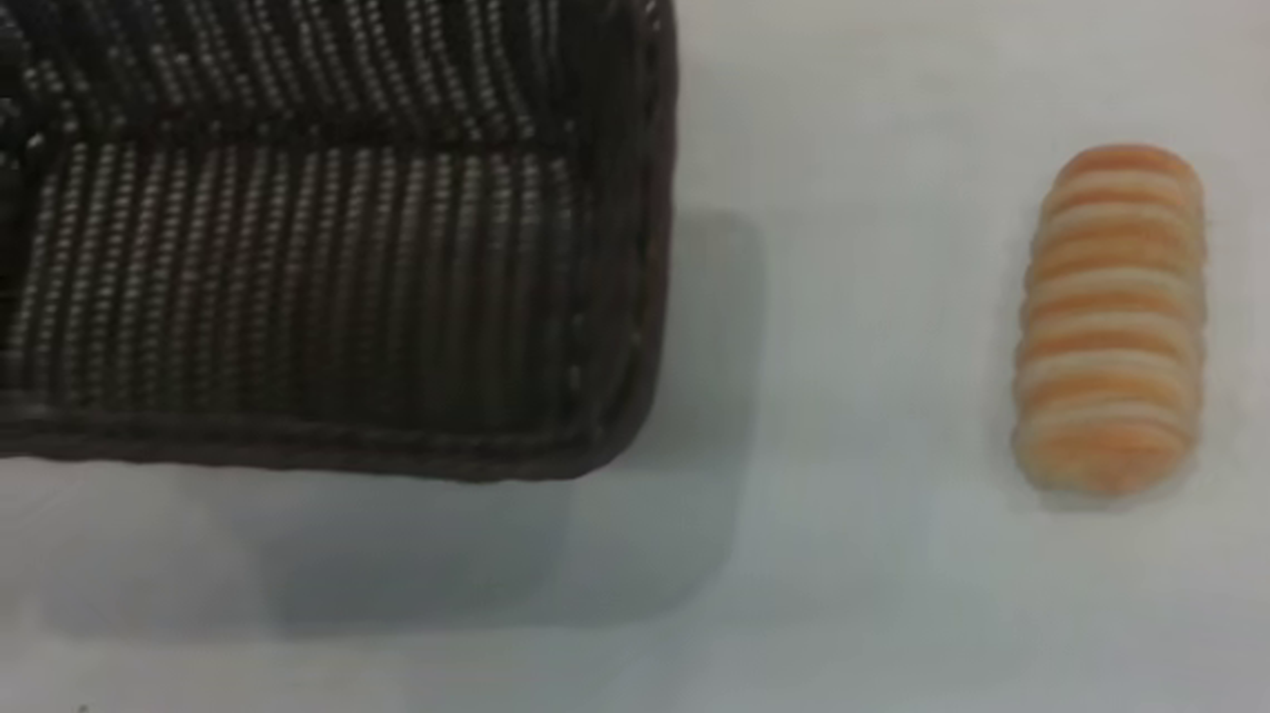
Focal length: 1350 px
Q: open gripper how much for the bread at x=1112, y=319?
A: 65 millimeters
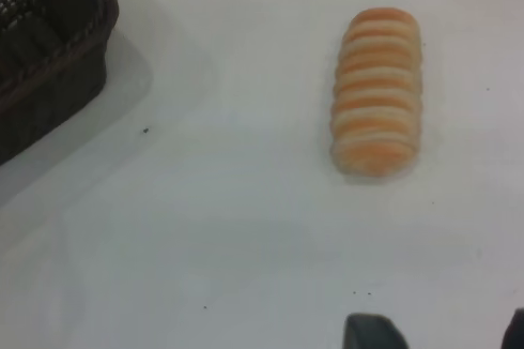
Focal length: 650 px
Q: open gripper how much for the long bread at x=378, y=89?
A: 63 millimeters
